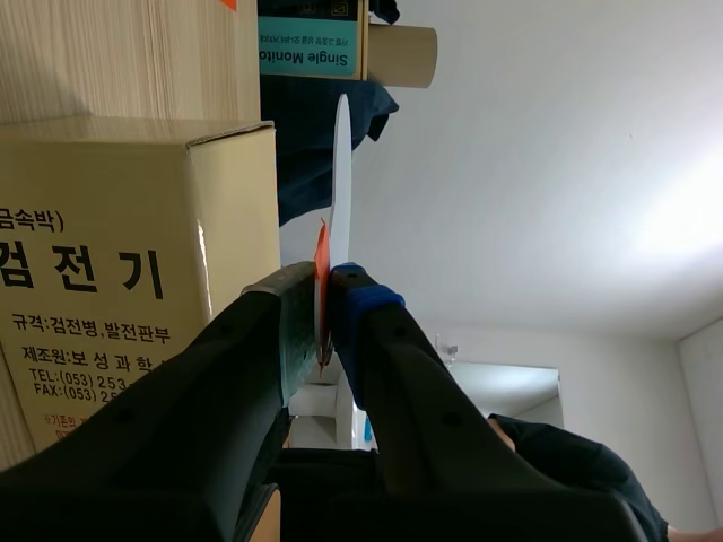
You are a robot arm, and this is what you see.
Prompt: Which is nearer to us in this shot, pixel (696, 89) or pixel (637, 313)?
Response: pixel (696, 89)

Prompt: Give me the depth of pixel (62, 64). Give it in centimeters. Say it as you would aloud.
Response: twenty-three centimetres

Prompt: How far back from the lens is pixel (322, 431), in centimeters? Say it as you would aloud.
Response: two hundred thirty-five centimetres

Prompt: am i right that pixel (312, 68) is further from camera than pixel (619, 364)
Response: no

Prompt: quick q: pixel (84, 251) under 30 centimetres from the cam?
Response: yes

